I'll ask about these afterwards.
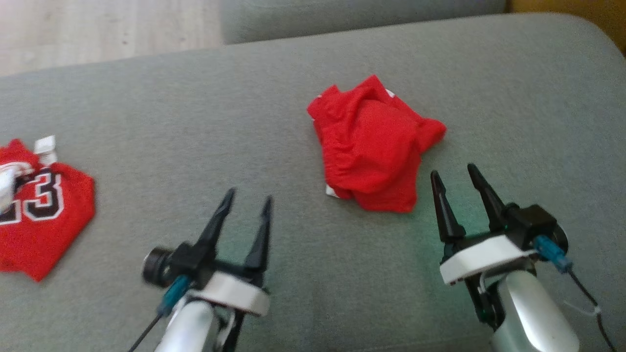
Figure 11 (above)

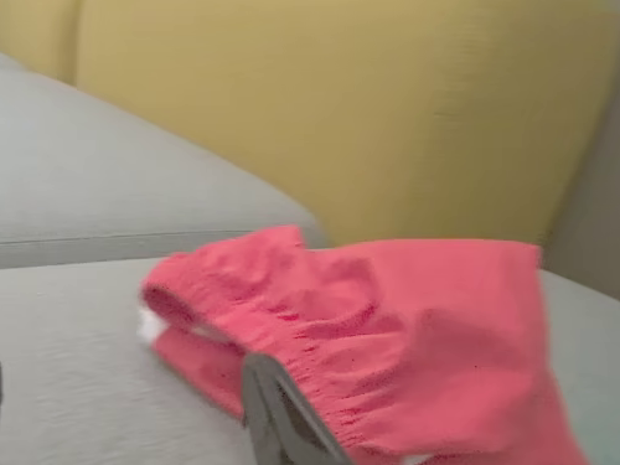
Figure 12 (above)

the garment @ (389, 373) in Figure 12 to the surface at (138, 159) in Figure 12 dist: 0.632 m
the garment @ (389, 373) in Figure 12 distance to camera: 0.218 m
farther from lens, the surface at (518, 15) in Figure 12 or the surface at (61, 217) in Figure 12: the surface at (518, 15) in Figure 12
